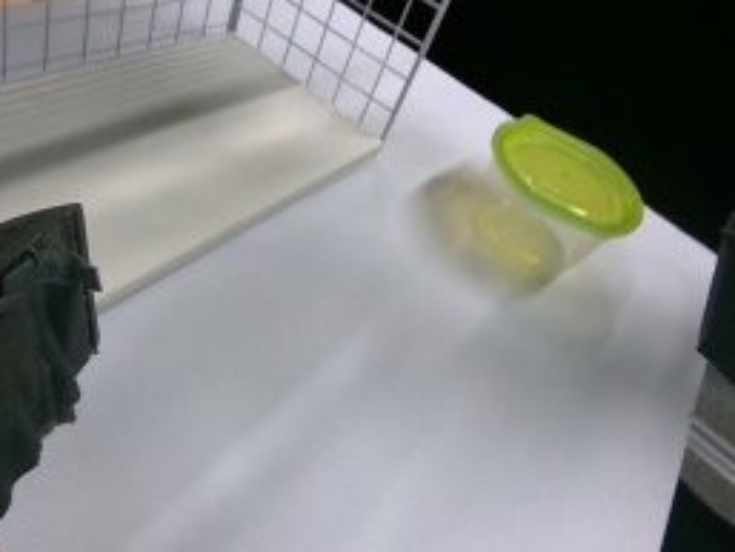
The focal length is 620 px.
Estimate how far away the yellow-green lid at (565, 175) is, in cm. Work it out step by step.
Physical span ≈ 10.3 cm
Endpoints: (491, 138), (642, 214)
Apparent span = √((642 − 491)² + (214 − 138)²) = 169 px
Depth = focal length × physical span / apparent span = 620 × 10.3 / 169 = 37.8 cm
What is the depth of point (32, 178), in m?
0.300
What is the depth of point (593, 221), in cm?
36.0
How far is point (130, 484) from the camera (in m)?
0.226
